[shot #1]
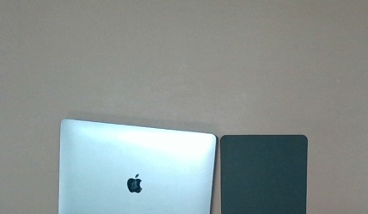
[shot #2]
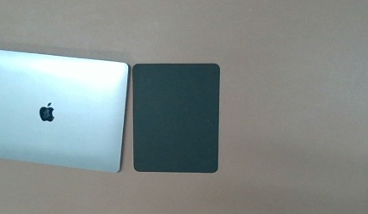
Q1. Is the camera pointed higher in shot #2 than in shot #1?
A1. no

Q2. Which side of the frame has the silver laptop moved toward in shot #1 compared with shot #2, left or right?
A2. right

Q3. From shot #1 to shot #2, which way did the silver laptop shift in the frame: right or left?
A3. left

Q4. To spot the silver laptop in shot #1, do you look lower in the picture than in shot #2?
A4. yes

